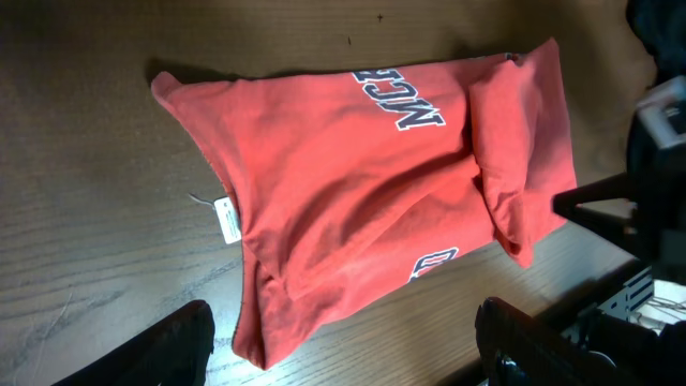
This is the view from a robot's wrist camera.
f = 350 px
camera range to the point at x=458, y=326: 36.8 cm
distance camera to the point at x=118, y=144: 21.1 cm
greater camera distance (the point at x=465, y=99, the point at x=585, y=112): the point at x=585, y=112
further back: the point at x=360, y=43 or the point at x=208, y=23: the point at x=360, y=43
range the point at x=118, y=144 to the point at x=458, y=326: 34.8 cm
direct distance the point at x=465, y=99–the point at x=208, y=23: 21.8 cm
